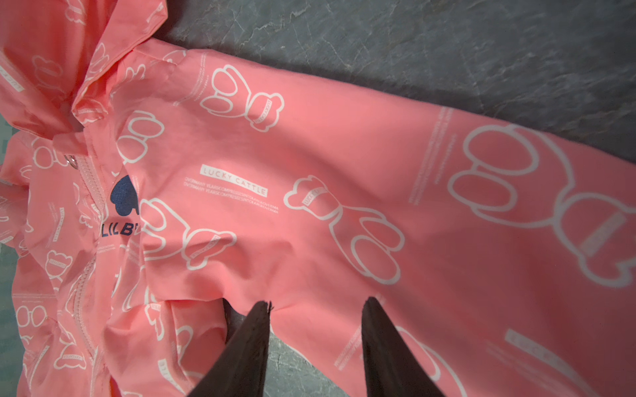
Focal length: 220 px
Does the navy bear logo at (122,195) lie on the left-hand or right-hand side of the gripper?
left

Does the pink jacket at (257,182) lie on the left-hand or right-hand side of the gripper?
left

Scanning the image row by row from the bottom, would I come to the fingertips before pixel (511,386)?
no

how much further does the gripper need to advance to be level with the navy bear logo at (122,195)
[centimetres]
12.5

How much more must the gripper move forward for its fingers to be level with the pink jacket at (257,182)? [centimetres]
6.2

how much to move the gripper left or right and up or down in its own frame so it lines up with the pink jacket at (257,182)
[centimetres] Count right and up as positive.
(-3.5, 3.2)

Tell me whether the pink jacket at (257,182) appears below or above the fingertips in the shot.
above

